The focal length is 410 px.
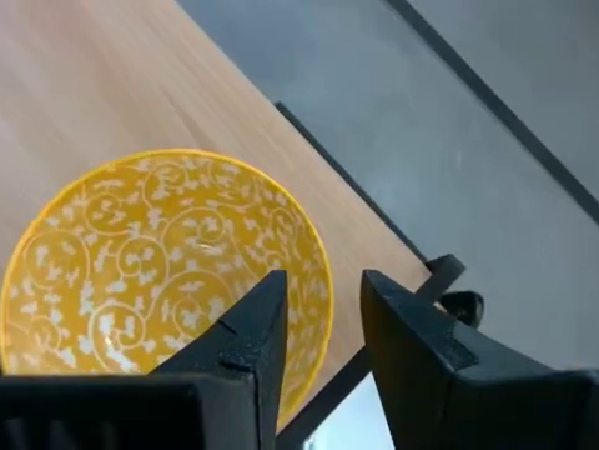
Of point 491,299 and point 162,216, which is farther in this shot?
point 491,299

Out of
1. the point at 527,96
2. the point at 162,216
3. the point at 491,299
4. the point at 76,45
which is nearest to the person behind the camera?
the point at 162,216

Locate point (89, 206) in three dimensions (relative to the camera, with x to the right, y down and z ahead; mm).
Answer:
(-87, -8, 167)

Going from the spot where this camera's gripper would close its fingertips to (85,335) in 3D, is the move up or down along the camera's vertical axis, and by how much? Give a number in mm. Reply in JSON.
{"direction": "down", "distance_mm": 29}

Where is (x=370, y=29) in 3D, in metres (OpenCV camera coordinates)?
(0.270, -0.749, 1.551)

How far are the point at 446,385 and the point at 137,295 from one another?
0.165 m

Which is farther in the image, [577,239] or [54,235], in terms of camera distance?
[577,239]

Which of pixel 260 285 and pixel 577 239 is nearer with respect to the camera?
pixel 260 285

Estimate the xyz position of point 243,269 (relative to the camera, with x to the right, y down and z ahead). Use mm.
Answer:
(-28, 22, 204)

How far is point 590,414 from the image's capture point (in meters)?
0.037

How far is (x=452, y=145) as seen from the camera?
147.8cm

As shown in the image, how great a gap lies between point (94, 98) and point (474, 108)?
1.550 meters

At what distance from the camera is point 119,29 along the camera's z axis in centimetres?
26.8

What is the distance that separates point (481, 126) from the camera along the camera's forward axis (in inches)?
59.77

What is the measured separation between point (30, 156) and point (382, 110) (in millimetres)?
1363

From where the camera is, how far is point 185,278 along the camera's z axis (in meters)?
0.200

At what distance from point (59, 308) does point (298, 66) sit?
142.5 centimetres

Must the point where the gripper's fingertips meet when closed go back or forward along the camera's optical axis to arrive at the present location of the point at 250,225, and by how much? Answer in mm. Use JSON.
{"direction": "forward", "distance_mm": 88}

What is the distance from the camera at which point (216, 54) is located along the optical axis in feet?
0.901

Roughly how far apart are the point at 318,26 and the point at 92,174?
1.543 meters

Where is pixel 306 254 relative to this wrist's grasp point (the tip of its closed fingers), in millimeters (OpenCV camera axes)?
(-6, -6, 64)

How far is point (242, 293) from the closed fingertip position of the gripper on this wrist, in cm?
10.0

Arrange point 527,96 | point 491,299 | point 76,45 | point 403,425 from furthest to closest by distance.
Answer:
point 527,96 > point 491,299 > point 76,45 > point 403,425

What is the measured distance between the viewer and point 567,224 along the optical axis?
1.471 metres

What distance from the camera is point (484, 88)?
5.140 feet

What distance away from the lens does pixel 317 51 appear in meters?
1.485

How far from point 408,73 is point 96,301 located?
61.32 inches
